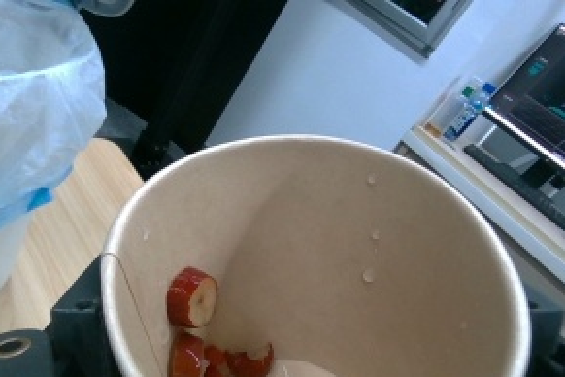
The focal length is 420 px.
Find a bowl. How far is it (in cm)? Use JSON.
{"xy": [354, 257], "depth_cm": 12.0}
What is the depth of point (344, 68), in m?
1.480
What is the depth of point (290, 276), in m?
0.136
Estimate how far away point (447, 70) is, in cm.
127.2
